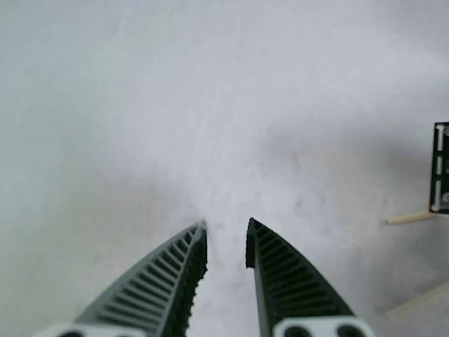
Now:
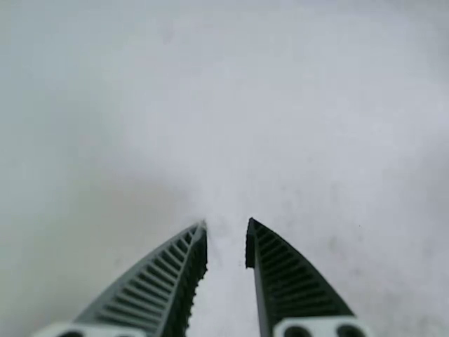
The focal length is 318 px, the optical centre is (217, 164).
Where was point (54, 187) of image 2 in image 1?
[31, 190]
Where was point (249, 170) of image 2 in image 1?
[218, 144]
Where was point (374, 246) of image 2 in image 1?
[346, 198]
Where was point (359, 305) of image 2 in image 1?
[337, 256]
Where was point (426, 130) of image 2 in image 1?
[387, 76]
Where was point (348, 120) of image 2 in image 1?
[309, 79]
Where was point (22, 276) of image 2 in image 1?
[16, 278]
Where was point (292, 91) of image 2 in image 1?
[250, 58]
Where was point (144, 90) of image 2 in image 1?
[104, 81]
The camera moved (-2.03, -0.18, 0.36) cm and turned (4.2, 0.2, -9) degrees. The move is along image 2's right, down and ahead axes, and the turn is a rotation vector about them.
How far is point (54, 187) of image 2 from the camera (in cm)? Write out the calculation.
Match in image 1: (31, 190)
Lens distortion: small
Without the rotation = (31, 190) rotated by (-4.2, -0.2, 9) degrees = (25, 184)
Shift in x = 25 - 54 = -29 px
Pixels from centre = 25 - 217 = -192 px
Depth = (focal length * move right - pixels from centre * move ahead) / shift = (318 * (-2.03) - (-192) * 0.36) / (-29) = (-645.54 - (-69.12)) / (-29) = -576.42 / (-29) = 19.9 cm
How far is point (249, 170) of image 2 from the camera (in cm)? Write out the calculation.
Match in image 1: (218, 144)
Lens distortion: small
Without the rotation = (218, 144) rotated by (-4.2, -0.2, 9) degrees = (218, 168)
Shift in x = 218 - 249 = -31 px
Pixels from centre = 218 - 217 = 1 px
Depth = (focal length * move right - pixels from centre * move ahead) / shift = (318 * (-2.03) - 1 * 0.36) / (-31) = (-645.54 - 0.36) / (-31) = -645.9 / (-31) = 20.8 cm
